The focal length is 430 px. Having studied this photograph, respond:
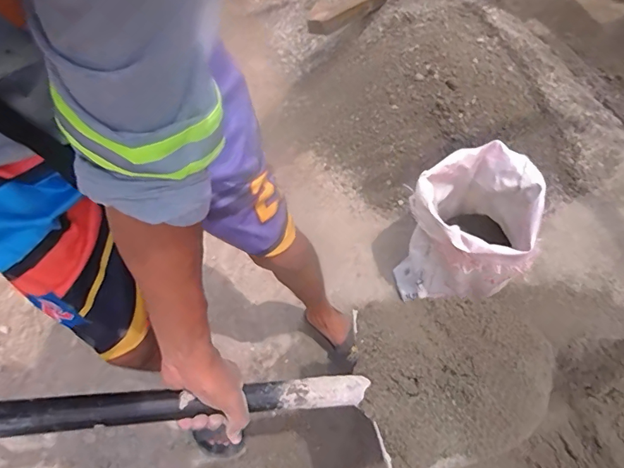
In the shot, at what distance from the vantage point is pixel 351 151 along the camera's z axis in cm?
148.6

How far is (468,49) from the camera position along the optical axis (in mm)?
1451

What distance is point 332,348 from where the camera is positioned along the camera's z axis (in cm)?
109.9

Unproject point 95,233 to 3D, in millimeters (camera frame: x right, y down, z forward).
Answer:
(-259, -4, 561)

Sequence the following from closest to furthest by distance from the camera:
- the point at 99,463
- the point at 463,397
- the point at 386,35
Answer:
the point at 463,397 < the point at 99,463 < the point at 386,35

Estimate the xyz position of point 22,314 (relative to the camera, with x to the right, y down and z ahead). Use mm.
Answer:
(-763, 206, 1273)

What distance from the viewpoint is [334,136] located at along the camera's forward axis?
1.55 m

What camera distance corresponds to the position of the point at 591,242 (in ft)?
4.11

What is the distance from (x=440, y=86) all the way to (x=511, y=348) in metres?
1.05

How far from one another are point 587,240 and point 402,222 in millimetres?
572

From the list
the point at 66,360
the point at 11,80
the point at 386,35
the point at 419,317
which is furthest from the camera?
the point at 386,35

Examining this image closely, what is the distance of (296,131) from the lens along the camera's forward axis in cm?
166.3

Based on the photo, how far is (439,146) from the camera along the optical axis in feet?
4.56

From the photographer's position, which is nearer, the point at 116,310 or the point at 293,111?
the point at 116,310

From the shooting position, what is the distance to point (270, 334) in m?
1.12

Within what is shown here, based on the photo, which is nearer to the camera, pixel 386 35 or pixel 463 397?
pixel 463 397

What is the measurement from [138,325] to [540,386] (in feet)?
1.77

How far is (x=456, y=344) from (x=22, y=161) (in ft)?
1.87

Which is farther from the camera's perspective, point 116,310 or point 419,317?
point 419,317

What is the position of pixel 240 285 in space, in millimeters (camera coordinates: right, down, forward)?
(-182, 132, 1192)

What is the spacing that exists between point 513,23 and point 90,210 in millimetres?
2081

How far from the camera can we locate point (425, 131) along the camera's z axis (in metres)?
1.41

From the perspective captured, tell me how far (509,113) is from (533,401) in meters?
1.10
